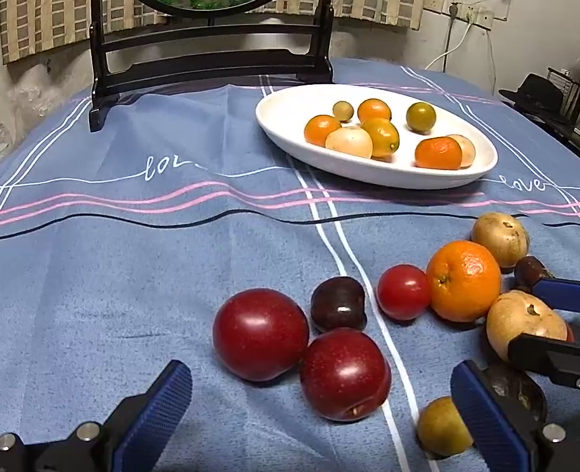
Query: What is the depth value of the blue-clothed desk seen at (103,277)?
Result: 182 millimetres.
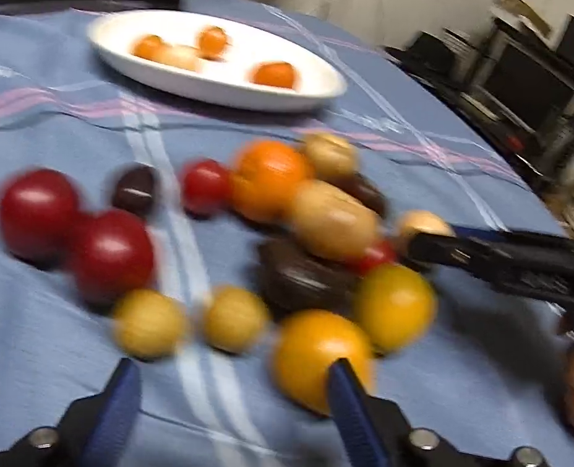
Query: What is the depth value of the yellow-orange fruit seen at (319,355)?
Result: 130 millimetres.
